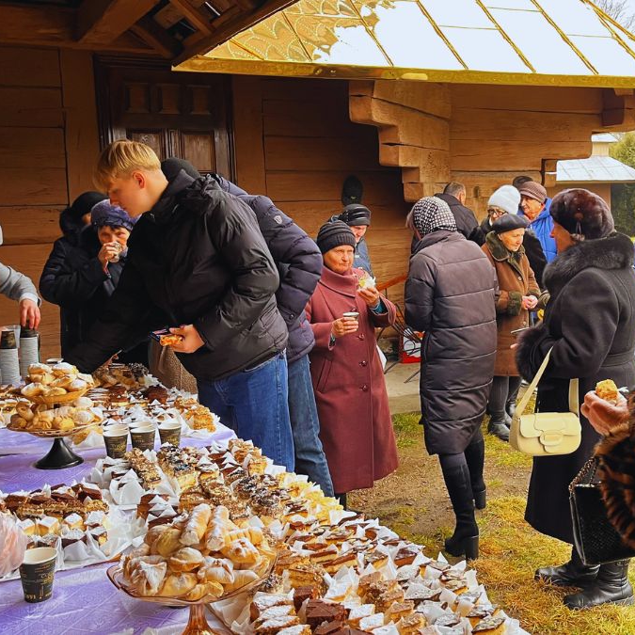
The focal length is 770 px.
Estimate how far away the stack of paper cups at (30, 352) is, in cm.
396.5
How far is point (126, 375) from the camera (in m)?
3.78
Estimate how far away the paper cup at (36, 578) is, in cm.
177.1
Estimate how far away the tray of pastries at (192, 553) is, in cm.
152.9
